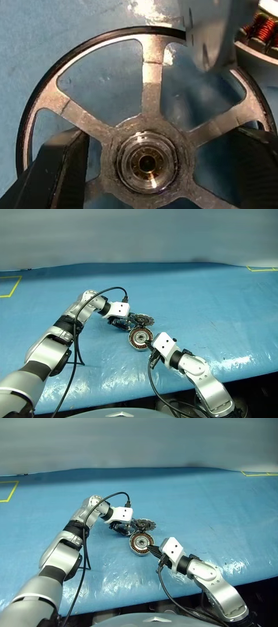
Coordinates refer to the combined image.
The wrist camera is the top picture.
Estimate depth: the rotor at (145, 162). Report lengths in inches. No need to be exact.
4 inches.
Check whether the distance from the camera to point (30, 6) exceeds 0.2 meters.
No.
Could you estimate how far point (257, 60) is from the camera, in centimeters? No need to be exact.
10 centimeters.
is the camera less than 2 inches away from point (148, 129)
No.
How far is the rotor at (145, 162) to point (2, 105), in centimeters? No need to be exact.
8 centimeters.
